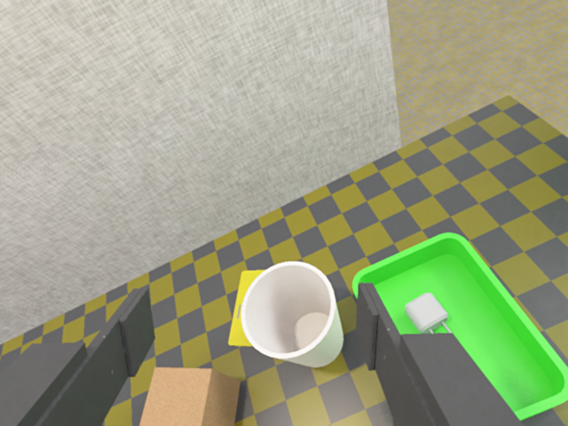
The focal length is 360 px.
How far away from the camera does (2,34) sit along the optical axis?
1.700 ft

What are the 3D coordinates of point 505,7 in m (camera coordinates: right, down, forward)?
(1.207, -1.120, 1.949)

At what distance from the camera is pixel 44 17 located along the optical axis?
519mm

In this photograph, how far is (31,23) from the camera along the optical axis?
20.46 inches

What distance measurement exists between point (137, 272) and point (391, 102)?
80.4cm

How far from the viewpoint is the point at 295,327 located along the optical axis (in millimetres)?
365

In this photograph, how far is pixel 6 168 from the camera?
66.6 cm

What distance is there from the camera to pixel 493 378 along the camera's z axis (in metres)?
0.289

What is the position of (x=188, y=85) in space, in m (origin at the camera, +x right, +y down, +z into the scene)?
(-0.176, -0.235, 0.658)

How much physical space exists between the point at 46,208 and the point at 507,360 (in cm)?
83.7

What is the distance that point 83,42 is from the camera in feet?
1.827

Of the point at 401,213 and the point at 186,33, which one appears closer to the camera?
the point at 401,213

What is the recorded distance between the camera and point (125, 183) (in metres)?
0.772

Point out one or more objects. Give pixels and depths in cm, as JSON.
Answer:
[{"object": "charger", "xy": [426, 313], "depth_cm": 31.4}, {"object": "tray", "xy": [474, 319], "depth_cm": 31.7}, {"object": "box", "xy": [191, 398], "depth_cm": 30.2}, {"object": "cup", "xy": [293, 315], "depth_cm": 35.9}]

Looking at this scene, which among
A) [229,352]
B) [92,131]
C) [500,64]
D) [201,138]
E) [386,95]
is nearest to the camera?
[229,352]

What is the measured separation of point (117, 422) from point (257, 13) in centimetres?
61.6

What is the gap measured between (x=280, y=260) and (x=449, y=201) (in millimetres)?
199

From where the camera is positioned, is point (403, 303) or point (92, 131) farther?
point (92, 131)
